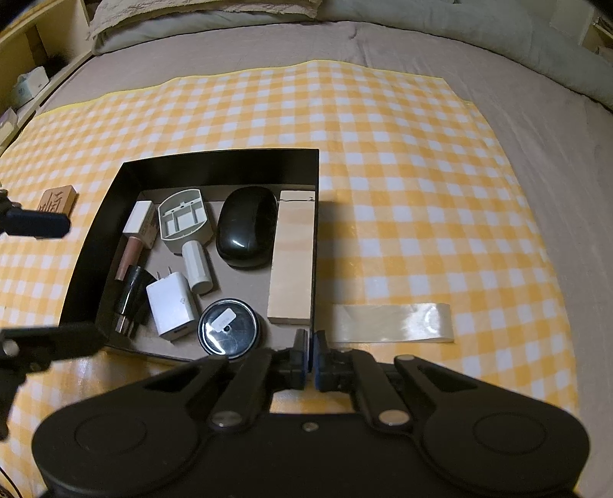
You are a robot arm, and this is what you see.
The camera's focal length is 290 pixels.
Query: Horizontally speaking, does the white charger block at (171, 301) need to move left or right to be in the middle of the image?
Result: right
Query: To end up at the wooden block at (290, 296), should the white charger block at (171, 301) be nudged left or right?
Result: right
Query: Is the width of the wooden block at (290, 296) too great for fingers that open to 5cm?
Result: No
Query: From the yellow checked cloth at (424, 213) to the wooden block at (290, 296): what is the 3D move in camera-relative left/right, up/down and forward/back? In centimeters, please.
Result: 13.4 left, then 7.9 down, then 6.1 back
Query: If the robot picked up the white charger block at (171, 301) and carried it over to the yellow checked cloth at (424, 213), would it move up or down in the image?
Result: up
